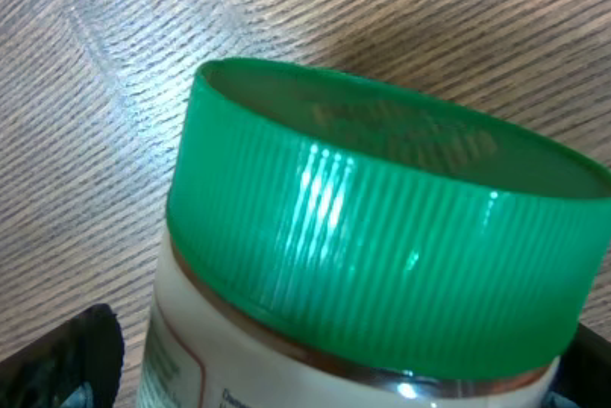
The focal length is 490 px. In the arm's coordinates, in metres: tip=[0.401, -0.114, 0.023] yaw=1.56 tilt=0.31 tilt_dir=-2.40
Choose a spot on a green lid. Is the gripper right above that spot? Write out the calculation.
Green lid: pixel (393, 223)
Where the gripper would land: (346, 258)
Offset right in the picture ≈ 0.016 m
Offset up in the picture ≈ 0.035 m
Picture right, in the arm's axes = (cos(yaw), sin(yaw)) = (cos(1.56), sin(1.56)) = (0.011, 1.000)
Picture up, in the arm's axes = (-sin(yaw), cos(yaw)) = (-1.000, 0.011)
Move = offset right × picture right + offset up × picture up = 0.016 × (0.011, 1.000) + 0.035 × (-1.000, 0.011) = (-0.035, 0.016) m
Target = tip + move = (0.401, -0.114) + (-0.035, 0.016) = (0.366, -0.098) m
Length of the move = √((-0.035)² + 0.016²) = 0.038 m
Lined up (within 0.02 m)? 0.038 ≥ 0.02, so no
